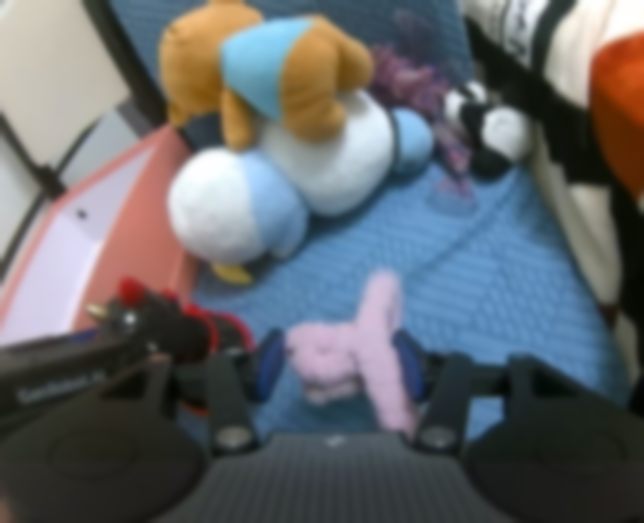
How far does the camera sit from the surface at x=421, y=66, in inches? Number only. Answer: 12.2
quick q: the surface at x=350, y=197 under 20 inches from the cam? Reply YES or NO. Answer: YES
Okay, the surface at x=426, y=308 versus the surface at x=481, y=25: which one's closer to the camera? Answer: surface at x=426, y=308
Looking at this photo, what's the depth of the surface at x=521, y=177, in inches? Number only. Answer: 10.5
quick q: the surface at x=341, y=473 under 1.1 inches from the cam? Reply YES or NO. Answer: NO
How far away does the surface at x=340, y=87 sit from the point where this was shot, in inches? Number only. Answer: 9.5
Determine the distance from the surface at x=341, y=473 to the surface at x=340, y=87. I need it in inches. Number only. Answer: 10.0
